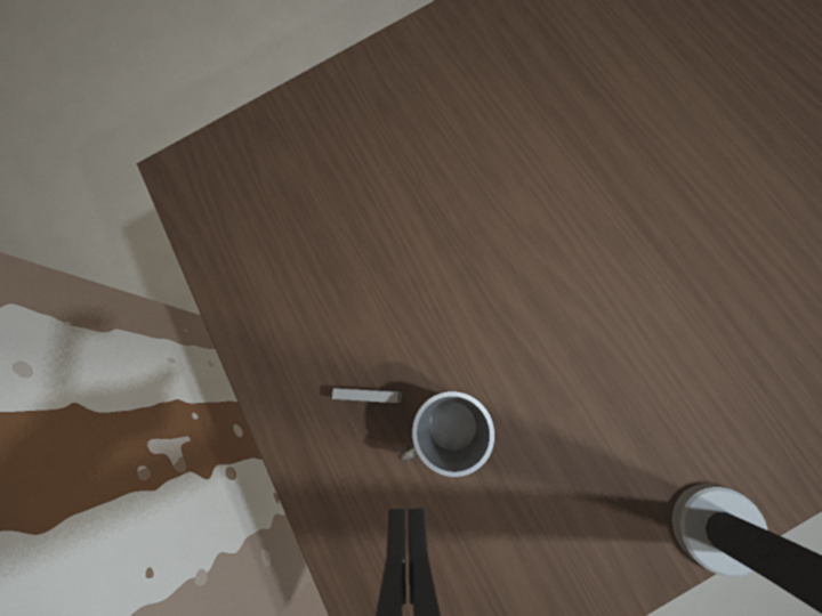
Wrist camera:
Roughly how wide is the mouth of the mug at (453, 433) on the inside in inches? 2.9
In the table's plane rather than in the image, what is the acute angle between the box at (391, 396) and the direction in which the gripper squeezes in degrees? 4
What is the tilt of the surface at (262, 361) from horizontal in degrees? 0
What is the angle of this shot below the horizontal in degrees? 77
